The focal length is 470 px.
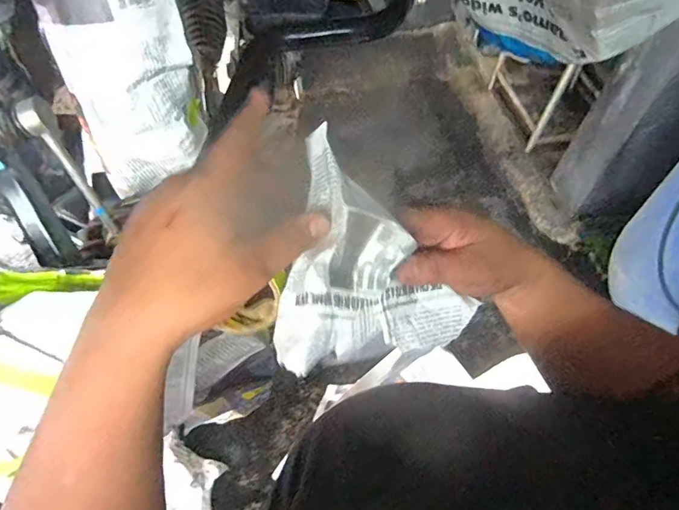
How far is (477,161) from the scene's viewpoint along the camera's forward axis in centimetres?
216.4

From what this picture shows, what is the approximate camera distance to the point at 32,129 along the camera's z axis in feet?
1.330

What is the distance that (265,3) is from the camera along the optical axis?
0.609m

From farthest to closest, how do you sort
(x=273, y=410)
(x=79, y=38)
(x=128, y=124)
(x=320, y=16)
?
1. (x=273, y=410)
2. (x=320, y=16)
3. (x=128, y=124)
4. (x=79, y=38)

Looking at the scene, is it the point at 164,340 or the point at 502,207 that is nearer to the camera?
the point at 164,340

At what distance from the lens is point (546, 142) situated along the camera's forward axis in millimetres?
2205

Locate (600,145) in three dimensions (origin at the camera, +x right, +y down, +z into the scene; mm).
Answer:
(1070, -446, 1894)

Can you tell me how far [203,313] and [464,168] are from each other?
202.6cm

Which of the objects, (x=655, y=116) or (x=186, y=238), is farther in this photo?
(x=655, y=116)

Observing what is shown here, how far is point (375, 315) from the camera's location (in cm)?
33.7

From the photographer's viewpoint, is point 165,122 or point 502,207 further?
point 502,207

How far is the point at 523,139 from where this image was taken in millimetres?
2269

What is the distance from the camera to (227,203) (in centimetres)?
28.4

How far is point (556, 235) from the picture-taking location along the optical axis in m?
1.981

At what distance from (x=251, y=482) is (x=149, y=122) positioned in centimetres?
121.7

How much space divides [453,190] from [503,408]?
1.804 m

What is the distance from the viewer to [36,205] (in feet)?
1.467

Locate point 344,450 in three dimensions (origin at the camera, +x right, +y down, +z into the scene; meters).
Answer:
(0.005, 0.182, 0.438)

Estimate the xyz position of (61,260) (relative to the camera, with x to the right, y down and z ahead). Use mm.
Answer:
(-265, 5, 455)

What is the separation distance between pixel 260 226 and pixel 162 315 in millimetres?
76

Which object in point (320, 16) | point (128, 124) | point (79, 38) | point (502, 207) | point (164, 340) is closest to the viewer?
point (164, 340)

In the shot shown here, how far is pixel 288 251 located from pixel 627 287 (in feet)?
5.634

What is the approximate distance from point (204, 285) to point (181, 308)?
1.8 cm
